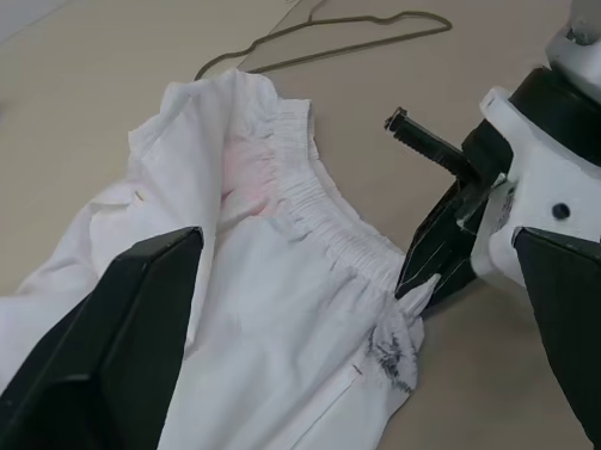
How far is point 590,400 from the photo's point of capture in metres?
0.076

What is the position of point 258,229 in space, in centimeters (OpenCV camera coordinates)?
(-2.6, 0.3, 29.4)

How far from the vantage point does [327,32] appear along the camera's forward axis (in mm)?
512

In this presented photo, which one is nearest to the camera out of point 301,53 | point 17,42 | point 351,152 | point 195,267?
point 195,267

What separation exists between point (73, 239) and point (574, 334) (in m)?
0.298

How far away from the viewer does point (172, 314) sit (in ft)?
0.284

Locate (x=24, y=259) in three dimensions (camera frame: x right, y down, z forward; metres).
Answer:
(-0.194, 0.024, 0.334)

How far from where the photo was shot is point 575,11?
177 millimetres

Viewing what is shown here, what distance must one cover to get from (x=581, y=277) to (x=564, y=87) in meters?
0.138

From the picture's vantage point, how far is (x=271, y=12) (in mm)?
572

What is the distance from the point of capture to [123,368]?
0.216 ft

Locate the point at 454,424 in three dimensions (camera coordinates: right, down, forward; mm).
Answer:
(69, 89, 209)

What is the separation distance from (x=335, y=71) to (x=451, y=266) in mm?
279

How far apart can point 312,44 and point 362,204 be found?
0.258 m

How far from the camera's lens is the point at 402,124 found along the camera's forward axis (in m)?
0.208

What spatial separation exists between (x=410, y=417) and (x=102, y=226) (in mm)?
207

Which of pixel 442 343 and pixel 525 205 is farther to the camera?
pixel 442 343

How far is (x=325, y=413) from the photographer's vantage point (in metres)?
0.217

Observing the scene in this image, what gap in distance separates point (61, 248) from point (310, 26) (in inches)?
14.44

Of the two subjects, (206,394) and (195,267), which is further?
(206,394)

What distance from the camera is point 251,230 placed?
0.294 meters

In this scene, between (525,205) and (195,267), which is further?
(525,205)

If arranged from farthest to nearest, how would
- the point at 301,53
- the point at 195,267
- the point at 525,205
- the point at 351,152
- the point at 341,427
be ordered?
the point at 301,53
the point at 351,152
the point at 341,427
the point at 525,205
the point at 195,267
